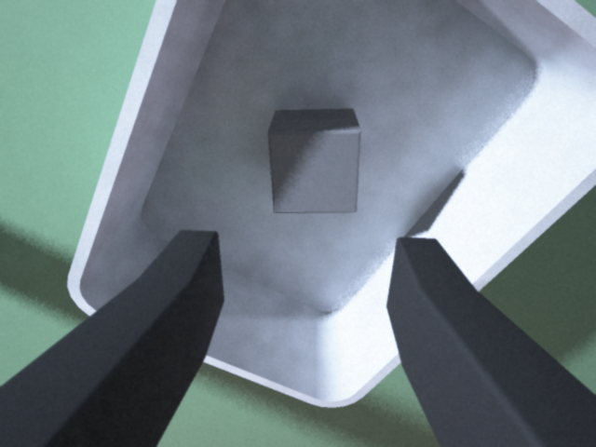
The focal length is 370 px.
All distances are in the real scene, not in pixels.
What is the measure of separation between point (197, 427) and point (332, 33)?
0.348m

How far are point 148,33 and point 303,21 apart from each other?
0.083 meters

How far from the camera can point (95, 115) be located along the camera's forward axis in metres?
0.203

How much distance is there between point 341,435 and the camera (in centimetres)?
34.7

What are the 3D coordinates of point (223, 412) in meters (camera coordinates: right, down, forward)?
(-0.067, 0.169, 0.335)

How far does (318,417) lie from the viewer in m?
0.334

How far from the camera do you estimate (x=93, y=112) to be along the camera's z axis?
20.2 centimetres

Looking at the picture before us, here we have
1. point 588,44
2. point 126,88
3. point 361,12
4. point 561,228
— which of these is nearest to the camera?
point 588,44

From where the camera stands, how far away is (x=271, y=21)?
0.174m

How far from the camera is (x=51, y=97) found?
19.9cm

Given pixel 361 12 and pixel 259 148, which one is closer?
pixel 361 12

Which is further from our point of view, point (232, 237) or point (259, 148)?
point (232, 237)

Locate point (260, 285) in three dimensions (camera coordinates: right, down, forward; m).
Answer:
(-0.026, 0.042, 0.253)

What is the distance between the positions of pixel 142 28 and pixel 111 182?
0.088 m

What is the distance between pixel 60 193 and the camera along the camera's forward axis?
0.228 meters

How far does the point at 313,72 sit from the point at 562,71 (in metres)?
0.108

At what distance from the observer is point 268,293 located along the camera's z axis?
0.251m
